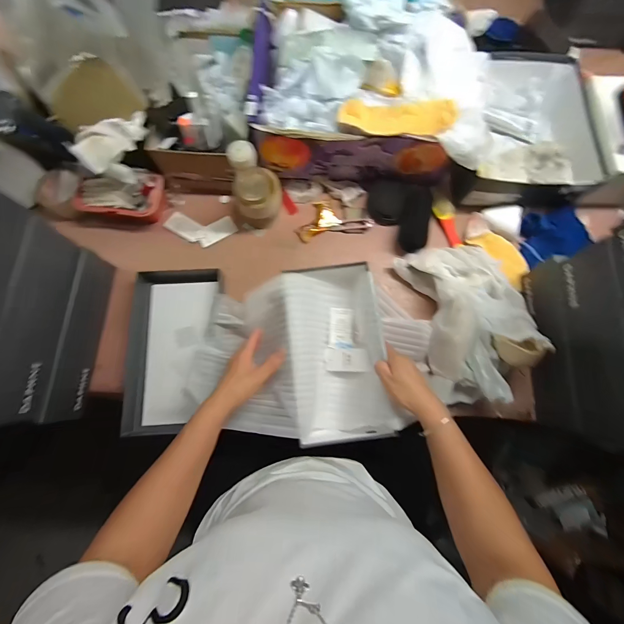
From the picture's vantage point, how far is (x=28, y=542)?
124.7 centimetres

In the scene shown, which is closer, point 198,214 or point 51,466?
point 198,214

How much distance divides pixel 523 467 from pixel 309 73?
1113mm

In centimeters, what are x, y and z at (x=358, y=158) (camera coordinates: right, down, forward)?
(9.2, -30.4, 60.1)

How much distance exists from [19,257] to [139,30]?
1.346 feet

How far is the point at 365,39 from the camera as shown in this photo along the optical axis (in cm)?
53.6

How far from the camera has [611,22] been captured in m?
0.694

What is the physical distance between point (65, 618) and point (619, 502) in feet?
4.288

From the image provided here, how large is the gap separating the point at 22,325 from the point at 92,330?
132 mm

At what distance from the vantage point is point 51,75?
1.764 feet

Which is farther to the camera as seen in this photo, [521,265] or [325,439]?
[521,265]

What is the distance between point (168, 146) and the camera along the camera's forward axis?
0.579m

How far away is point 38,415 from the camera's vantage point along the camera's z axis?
46.3 centimetres

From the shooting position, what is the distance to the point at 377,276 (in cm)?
63.3

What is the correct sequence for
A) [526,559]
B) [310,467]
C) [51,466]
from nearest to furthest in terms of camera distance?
1. [526,559]
2. [310,467]
3. [51,466]

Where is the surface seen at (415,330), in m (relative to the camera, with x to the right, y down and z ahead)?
(0.195, 0.035, 0.573)

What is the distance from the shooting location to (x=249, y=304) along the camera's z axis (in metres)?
0.537

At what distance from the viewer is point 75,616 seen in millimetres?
219

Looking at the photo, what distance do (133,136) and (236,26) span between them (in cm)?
32.7

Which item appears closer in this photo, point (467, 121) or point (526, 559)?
point (526, 559)

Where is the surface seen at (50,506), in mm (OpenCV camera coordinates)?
(-1134, 842, 1315)

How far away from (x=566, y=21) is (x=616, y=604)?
1575 millimetres

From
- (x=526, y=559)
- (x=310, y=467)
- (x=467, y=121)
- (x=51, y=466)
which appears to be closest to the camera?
(x=526, y=559)
